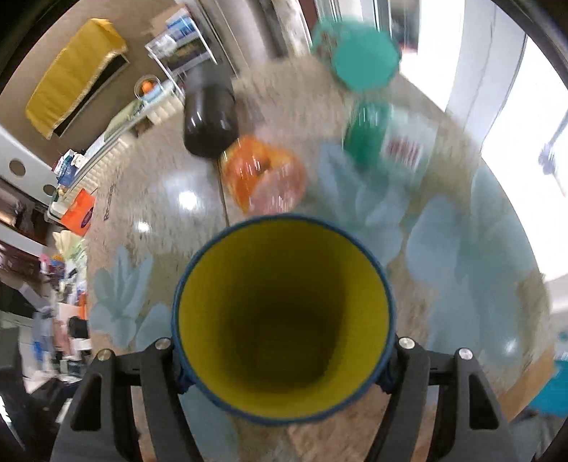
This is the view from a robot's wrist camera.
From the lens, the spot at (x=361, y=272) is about 79 millimeters away.
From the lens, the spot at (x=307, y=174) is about 246 millimeters away.
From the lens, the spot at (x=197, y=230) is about 262 millimeters away.
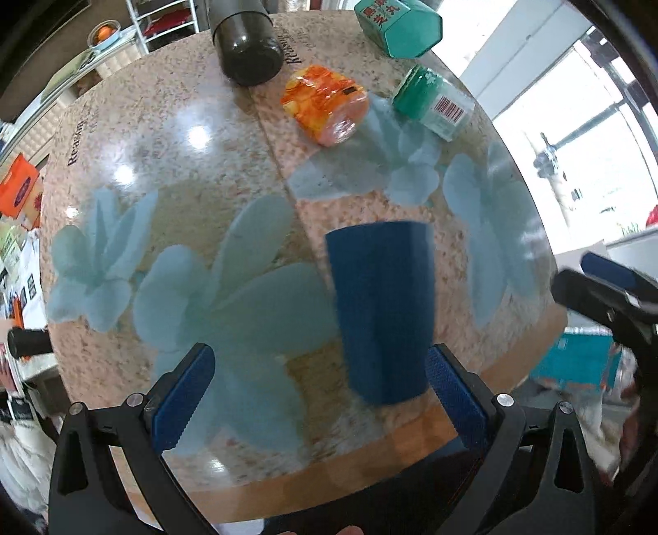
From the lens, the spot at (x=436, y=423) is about 202 millimeters away.
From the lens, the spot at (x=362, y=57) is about 250 millimeters away.
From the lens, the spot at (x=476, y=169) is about 247 millimeters away.
